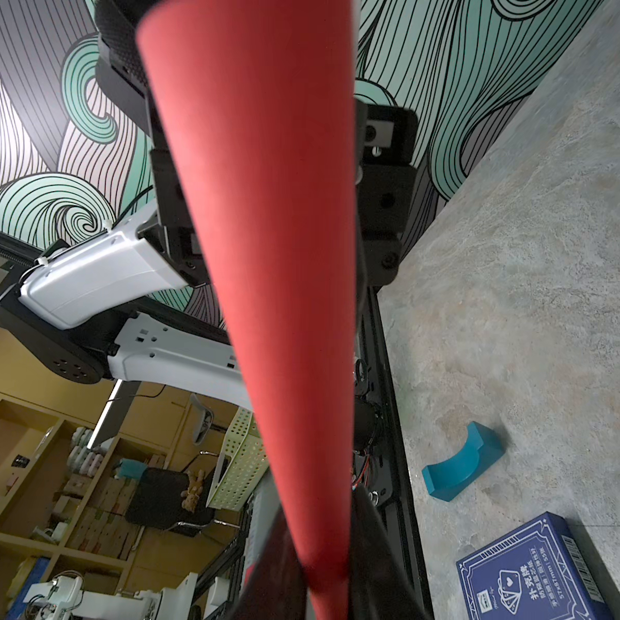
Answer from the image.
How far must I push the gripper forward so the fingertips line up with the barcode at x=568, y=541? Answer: Close to 7.6 cm.
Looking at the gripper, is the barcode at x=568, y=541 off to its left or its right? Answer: For the barcode at x=568, y=541, it's right.
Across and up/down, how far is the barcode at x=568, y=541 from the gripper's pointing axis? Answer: Shift 16.1 cm right and 13.9 cm down.
